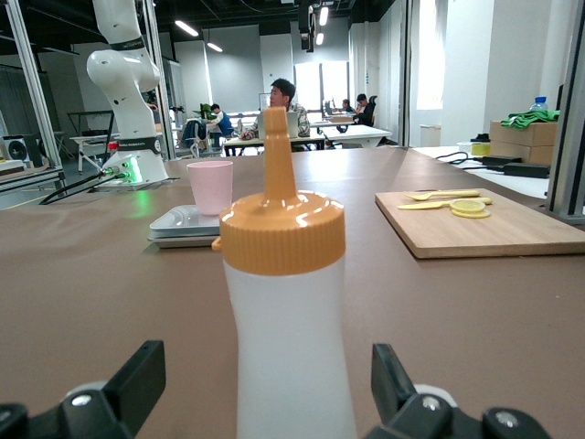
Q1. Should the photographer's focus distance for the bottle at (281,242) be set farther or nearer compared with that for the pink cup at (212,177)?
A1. nearer

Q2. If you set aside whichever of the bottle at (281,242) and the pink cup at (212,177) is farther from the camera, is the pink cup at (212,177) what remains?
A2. no

